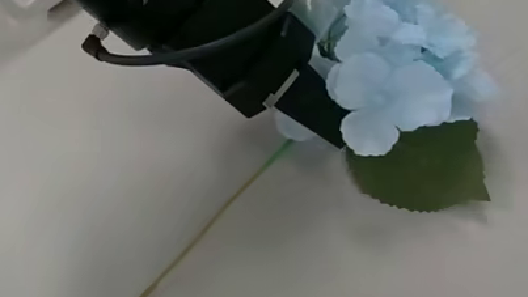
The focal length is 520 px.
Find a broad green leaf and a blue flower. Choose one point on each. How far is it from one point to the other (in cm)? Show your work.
Broad green leaf: at (447, 165), depth ~ 33.2 cm
Blue flower: at (391, 60), depth ~ 28.8 cm
Difference across the image ~ 7.8 cm
Depth difference = 33.2 - 28.8 = 4.4 cm
Straight-line distance = sqrt(difference across the image**2 + depth difference**2) = sqrt(7.8**2 + 4.4**2) = 9.0 cm
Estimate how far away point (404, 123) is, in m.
0.29
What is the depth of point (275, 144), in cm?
41.1
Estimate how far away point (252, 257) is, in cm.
36.9
